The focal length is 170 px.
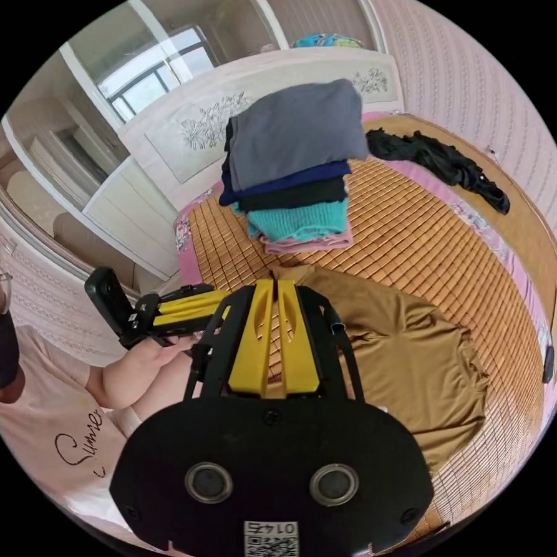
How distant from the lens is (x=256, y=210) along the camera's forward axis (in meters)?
0.370

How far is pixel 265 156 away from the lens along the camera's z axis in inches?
12.05

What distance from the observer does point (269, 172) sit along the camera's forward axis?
0.319m

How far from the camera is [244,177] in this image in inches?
13.06

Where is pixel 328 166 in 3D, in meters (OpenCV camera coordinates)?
(0.096, -0.210, 0.284)

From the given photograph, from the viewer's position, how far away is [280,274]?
432 mm

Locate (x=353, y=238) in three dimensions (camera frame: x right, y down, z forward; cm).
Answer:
(19.7, -10.4, 42.6)

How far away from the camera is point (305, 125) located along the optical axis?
24.7cm

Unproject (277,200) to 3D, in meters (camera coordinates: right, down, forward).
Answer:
(-0.001, -0.165, 0.349)

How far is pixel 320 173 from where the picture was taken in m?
0.295

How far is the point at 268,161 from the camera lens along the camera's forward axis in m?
0.309

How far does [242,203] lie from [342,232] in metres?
0.245

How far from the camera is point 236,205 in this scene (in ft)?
1.261
